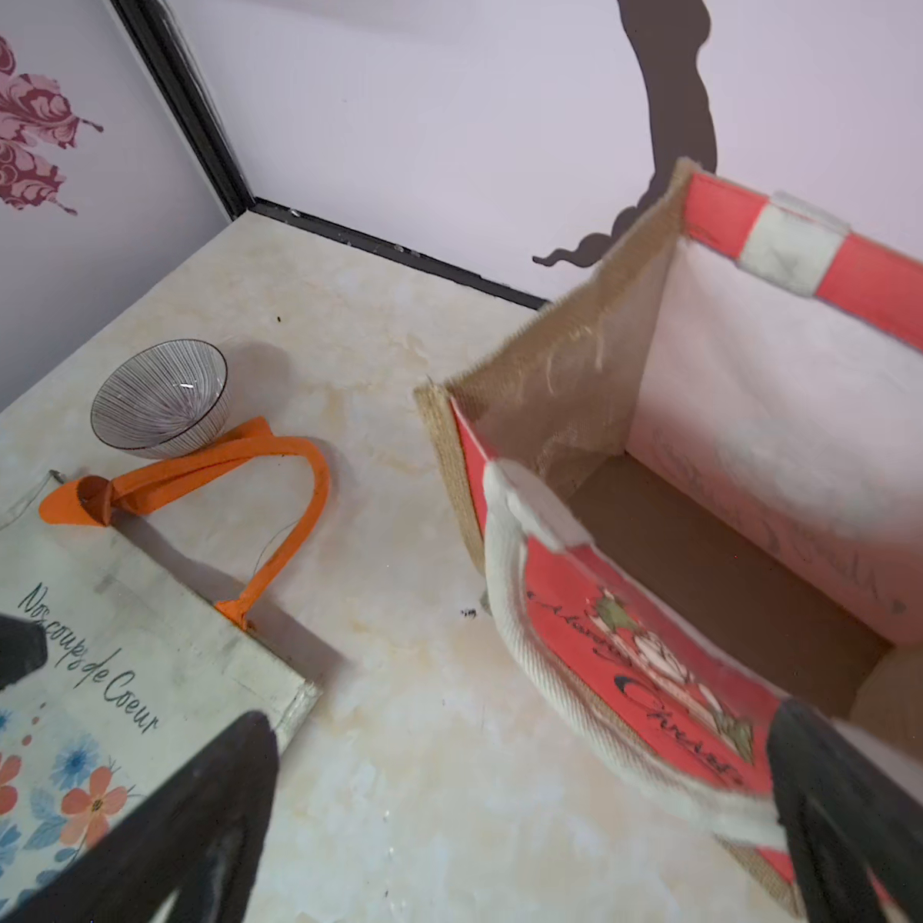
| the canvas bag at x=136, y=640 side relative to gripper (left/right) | left |
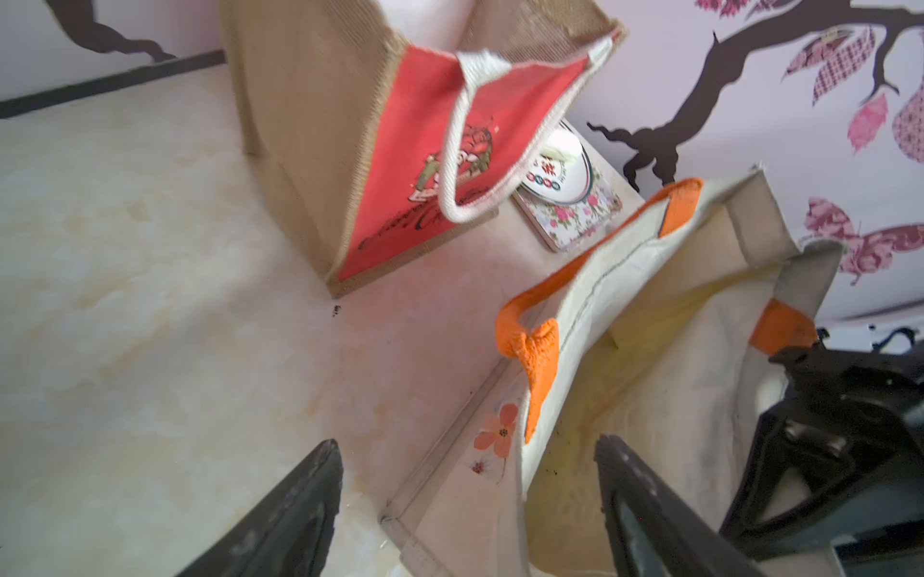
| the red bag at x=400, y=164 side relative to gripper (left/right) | left |
